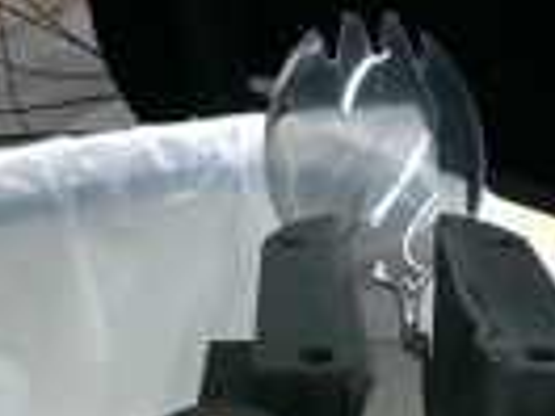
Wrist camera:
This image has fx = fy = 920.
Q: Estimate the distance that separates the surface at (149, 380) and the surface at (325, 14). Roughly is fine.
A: As the crow flies, the surface at (149, 380) to the surface at (325, 14) is 1166 millimetres.
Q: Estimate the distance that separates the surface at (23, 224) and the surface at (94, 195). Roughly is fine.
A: As the crow flies, the surface at (23, 224) to the surface at (94, 195) is 21 millimetres.
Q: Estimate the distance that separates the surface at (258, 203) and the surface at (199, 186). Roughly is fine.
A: As the crow flies, the surface at (258, 203) to the surface at (199, 186) is 16 millimetres.
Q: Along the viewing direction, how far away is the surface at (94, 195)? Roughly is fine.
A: From the lens, the surface at (94, 195) is about 243 millimetres away.
